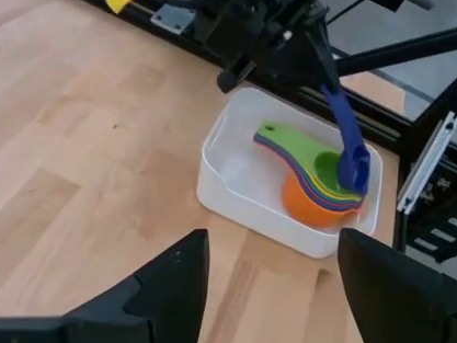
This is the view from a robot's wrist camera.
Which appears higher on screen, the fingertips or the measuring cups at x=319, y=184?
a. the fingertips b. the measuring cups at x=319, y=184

b

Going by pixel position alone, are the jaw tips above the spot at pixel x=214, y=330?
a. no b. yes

b

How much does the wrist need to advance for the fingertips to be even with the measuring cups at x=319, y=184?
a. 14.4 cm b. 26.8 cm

b

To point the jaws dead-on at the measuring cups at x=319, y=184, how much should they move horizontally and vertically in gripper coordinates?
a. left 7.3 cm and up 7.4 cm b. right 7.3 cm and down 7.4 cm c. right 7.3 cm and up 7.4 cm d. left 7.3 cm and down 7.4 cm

b

